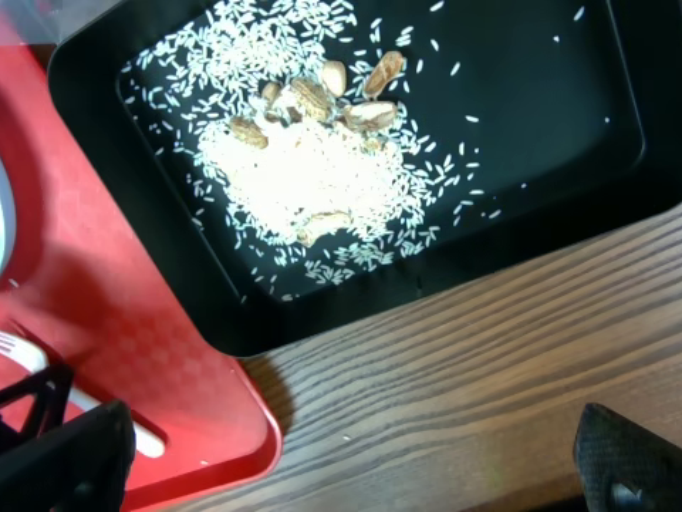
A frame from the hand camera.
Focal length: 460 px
The sideways correction needed to align the end effector with the black tray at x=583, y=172 is 0.120 m right.
The white fork sits 0.354 m from the gripper's fingertips.
Seen from the camera, the black tray lies at a depth of 0.242 m.
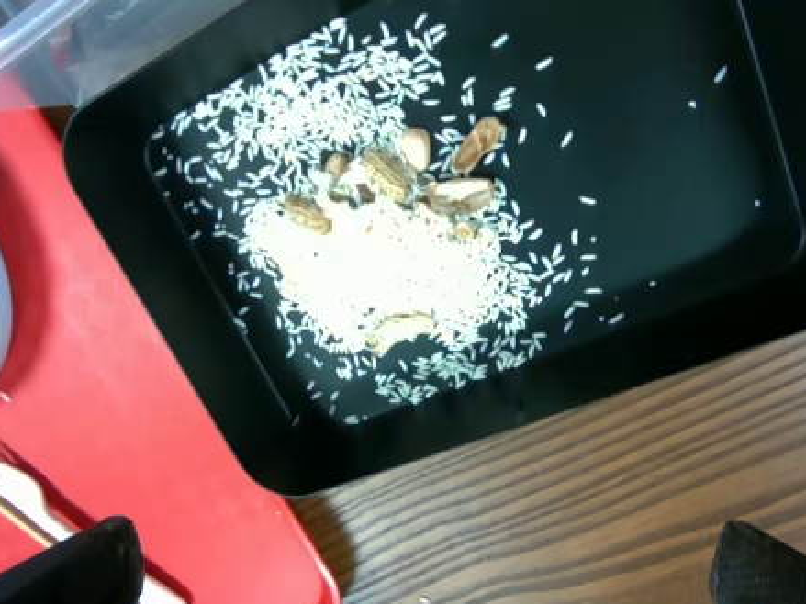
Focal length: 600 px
The sideways correction needed to align the end effector with the white fork is 0.246 m left.
The black tray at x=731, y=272 sits 0.208 m from the gripper's fingertips.
Seen from the camera, the white fork lies at a depth of 0.342 m.
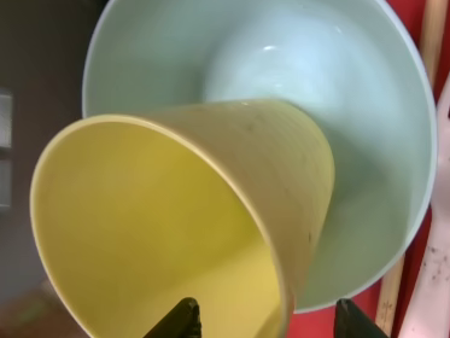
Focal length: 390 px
The sideways correction needed to align the end effector with the pale green bowl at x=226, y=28 is 0.016 m left.
Seen from the camera, the pale green bowl lies at a depth of 0.148 m.
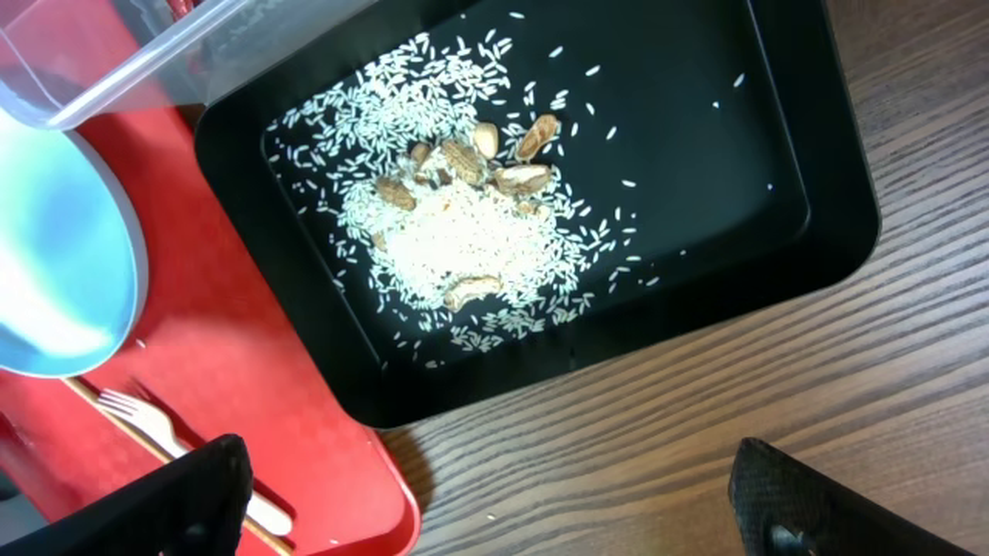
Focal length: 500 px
The sideways correction needed to align the end effector with the white fork is 0.259 m left.
Seen from the camera, the thin wooden chopstick at x=73, y=383 lies at a depth of 0.343 m.
